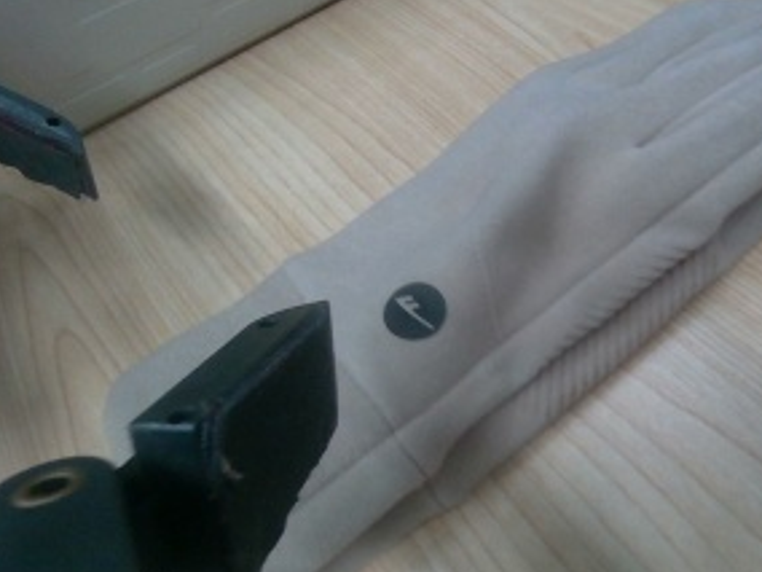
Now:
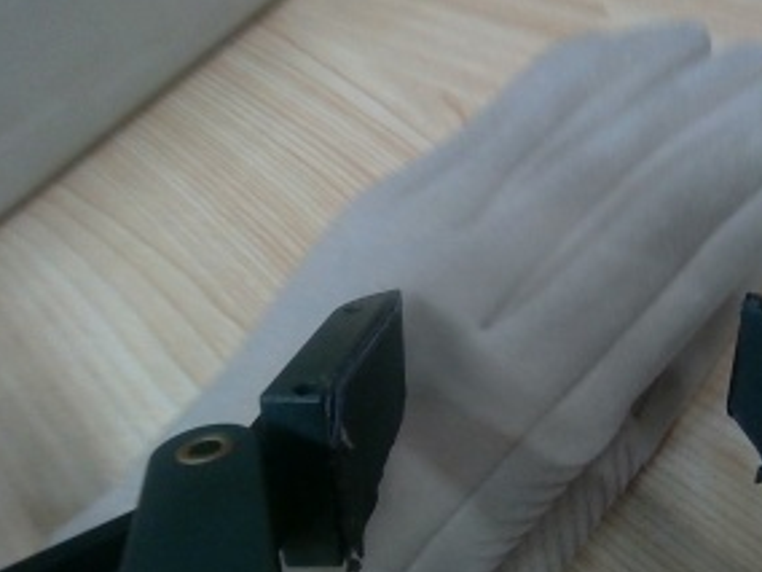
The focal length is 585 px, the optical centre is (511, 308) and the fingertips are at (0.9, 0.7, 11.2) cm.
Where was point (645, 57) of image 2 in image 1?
[754, 9]
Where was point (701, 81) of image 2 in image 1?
out of view
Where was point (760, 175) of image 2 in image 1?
out of view
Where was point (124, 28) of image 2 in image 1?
out of view
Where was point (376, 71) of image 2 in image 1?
[523, 9]
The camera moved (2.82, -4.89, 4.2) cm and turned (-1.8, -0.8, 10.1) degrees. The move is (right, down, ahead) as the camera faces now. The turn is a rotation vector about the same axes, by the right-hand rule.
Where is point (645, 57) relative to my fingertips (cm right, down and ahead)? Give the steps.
In image 1: (754, 9)
Lens distortion: small
With the camera's turn undone = (754, 9) rotated by (1.8, 0.8, -10.1) degrees = (709, -56)
Shift in y = -56 - 57 = -113 px
Pixels from centre = -56 - 308 = -364 px
Depth = (focal length * move down - pixels from centre * move ahead) / shift = (585 * (-4.89) - (-364) * 4.2) / (-113) = (-2860.65 - (-1528.8)) / (-113) = -1331.85 / (-113) = 11.8 cm
Right of the camera = (x - centre x) * depth / focal length = (645 - 511) * 11.8 / 585 = 2.7 cm
Down from the camera = (y - centre y) * depth / focal length = (57 - 308) * 11.8 / 585 = -5.1 cm
From the fingertips = (right, down, depth) - fingertips = (2.7, -5.1, 11.8) - (0.9, 0.7, 11.2) = (1.8, -5.8, 0.6) cm
Is that point where the fingertips would close? no
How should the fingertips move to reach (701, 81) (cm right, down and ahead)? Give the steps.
In image 1: out of view, so can't triangulate
Estimated depth ~ 11.5 cm
Right of the camera = (x - centre x) * depth / focal length = (701 - 511) * 11.5 / 585 = 3.7 cm
Down from the camera = (y - centre y) * depth / focal length = (81 - 308) * 11.5 / 585 = -4.5 cm
From the fingertips = (right, down, depth) - fingertips = (3.7, -4.5, 11.5) - (0.9, 0.7, 11.2) = (2.8, -5.2, 0.3) cm
Is that point where the fingertips would close? no
